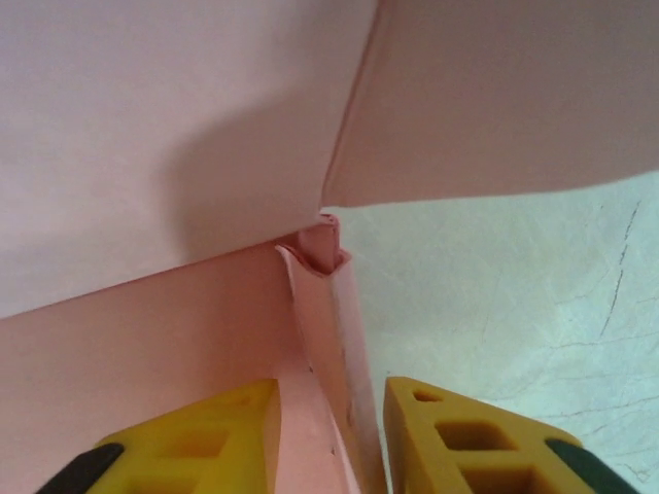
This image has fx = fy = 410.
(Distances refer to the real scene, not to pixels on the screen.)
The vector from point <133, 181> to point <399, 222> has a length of 6.5 cm.
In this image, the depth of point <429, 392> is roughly 8.1 cm.
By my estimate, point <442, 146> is 10.5 cm from the camera.
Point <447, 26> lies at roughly 9.8 cm from the camera.
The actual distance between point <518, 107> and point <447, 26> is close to 2.9 cm.
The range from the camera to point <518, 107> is 10.8 cm.
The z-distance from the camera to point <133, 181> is 8.8 cm.
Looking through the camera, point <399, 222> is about 10.7 cm away.
